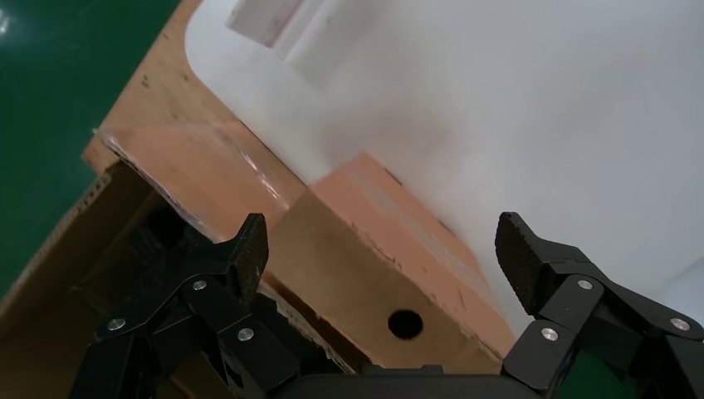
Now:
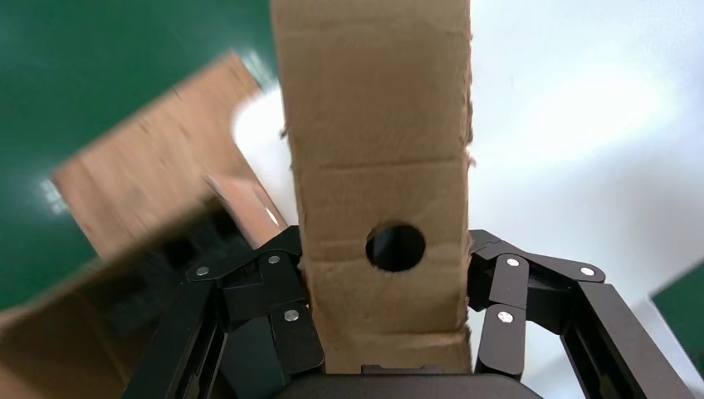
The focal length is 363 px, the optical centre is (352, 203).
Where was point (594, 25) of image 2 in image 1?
out of view
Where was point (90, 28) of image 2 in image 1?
out of view
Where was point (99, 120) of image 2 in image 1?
[38, 109]
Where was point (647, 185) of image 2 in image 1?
out of view
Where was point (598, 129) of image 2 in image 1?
out of view
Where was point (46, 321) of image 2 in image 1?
[33, 353]
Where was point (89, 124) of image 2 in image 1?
[30, 116]
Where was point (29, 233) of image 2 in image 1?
[29, 247]
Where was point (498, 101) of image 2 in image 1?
out of view
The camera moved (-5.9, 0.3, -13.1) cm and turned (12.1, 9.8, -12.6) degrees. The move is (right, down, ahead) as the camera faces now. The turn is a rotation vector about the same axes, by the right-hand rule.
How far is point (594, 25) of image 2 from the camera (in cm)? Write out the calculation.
In image 1: out of view, so can't triangulate
Estimated depth: about 52.4 cm
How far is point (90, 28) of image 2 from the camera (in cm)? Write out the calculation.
In image 1: out of view, so can't triangulate
Estimated depth: about 51.1 cm
